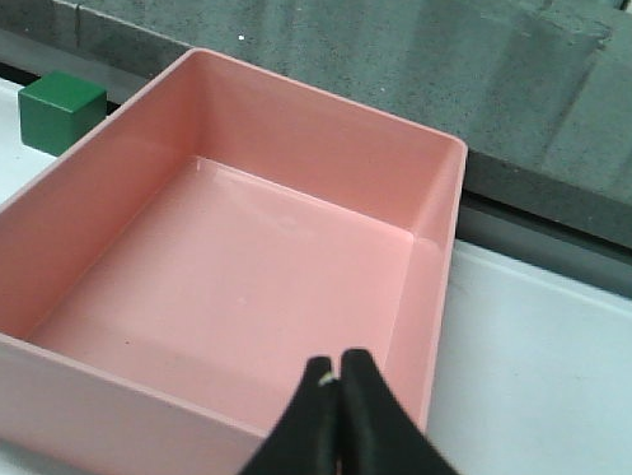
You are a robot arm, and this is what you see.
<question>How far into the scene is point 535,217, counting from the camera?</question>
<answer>553mm</answer>
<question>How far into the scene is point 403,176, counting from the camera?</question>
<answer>530mm</answer>
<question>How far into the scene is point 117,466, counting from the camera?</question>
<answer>323mm</answer>
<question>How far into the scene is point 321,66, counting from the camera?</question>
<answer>566mm</answer>
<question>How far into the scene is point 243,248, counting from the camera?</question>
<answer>491mm</answer>
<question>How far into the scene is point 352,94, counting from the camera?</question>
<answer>540mm</answer>
